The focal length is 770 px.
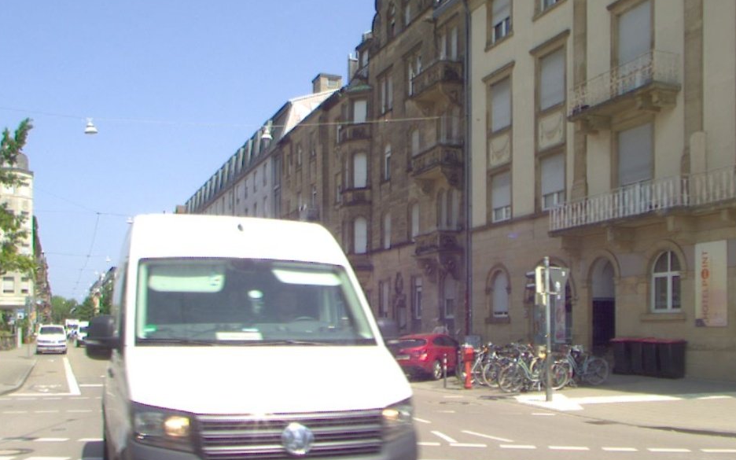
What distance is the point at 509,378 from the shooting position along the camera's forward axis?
65.6 ft

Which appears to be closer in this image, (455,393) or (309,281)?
(309,281)

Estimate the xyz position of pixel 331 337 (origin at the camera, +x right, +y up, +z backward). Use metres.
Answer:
(-0.27, -0.77, -5.70)

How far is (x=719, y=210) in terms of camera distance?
799 inches

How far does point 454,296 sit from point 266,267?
2920 cm

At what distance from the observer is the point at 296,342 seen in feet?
17.6

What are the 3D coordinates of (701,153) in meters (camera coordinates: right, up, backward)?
(9.15, 1.98, -21.48)

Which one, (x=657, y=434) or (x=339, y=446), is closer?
(x=339, y=446)

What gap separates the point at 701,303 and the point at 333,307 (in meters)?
17.1

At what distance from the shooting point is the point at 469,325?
33.2 m

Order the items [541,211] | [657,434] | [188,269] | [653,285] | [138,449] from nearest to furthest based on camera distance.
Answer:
1. [138,449]
2. [188,269]
3. [657,434]
4. [653,285]
5. [541,211]

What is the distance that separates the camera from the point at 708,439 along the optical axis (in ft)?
39.8

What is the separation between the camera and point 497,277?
31.7 m

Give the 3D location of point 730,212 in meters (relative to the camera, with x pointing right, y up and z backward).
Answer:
(9.39, 0.40, -20.12)

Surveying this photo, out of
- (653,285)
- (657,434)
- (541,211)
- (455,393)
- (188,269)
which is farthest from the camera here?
(541,211)

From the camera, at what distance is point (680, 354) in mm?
21277

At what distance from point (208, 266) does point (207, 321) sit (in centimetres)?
98

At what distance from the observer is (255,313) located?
5810mm

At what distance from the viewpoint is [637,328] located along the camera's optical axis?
77.0ft

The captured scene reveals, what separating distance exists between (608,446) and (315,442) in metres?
7.74

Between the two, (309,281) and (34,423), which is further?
(34,423)

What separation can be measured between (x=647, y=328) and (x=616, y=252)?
2680mm

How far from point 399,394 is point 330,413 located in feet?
1.94
